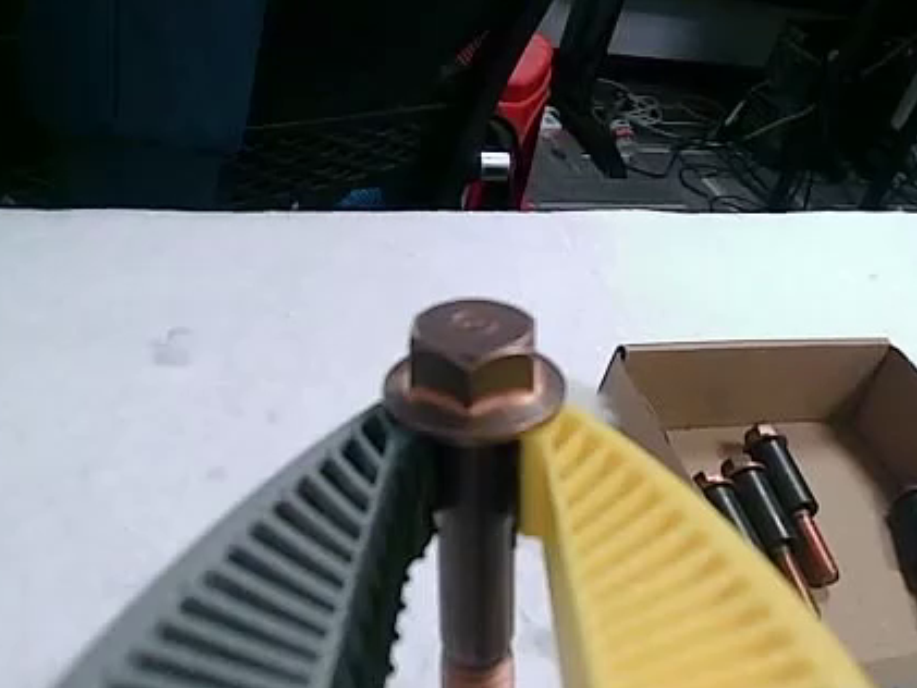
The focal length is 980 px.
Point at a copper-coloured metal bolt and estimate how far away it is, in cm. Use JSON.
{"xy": [769, 447], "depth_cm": 40.8}
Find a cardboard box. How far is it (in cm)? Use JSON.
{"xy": [870, 430], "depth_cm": 45.2}
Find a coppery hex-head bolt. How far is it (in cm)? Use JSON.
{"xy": [473, 386], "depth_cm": 11.2}
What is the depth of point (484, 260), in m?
0.504
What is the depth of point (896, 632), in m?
0.370
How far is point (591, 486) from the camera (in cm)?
10.7
